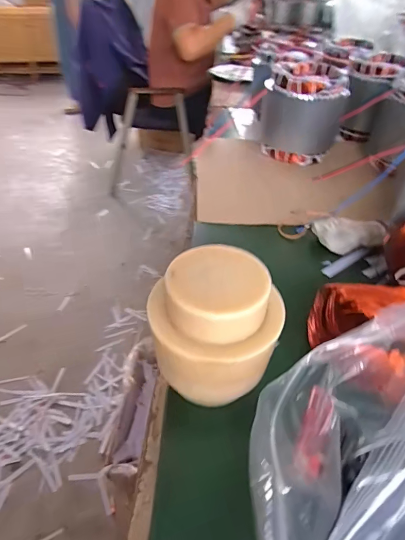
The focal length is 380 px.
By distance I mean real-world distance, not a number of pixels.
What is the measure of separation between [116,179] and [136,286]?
1.076m

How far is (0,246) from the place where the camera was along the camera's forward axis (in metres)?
1.902

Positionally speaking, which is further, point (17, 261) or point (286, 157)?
point (17, 261)

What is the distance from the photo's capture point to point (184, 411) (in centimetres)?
35.2

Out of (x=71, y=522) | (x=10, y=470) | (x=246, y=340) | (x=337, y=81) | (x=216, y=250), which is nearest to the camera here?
(x=246, y=340)

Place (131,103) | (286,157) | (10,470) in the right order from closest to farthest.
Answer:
(286,157)
(10,470)
(131,103)

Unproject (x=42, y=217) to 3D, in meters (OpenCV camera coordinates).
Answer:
(-0.894, -0.295, 2.099)

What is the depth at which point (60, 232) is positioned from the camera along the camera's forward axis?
6.638ft

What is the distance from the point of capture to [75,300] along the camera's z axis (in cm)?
157.5

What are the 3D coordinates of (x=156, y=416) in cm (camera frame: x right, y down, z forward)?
(-4.2, 13.5, 34.7)

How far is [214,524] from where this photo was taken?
0.417 meters

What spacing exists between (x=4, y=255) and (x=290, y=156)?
1511mm

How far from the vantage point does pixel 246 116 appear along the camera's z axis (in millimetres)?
1058

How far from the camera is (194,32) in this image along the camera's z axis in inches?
65.63

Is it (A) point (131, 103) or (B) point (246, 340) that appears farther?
(A) point (131, 103)

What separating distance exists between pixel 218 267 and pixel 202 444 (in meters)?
0.173

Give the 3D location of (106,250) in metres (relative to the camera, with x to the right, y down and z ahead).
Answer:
(-0.492, -0.100, 1.935)

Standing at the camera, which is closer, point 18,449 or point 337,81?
point 337,81

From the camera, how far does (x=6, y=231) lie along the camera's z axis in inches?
79.72

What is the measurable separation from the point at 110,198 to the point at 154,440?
2181 mm

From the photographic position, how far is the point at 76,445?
1094 millimetres

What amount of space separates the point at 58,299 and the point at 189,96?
1.224 meters

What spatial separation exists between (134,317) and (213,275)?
1.243 metres
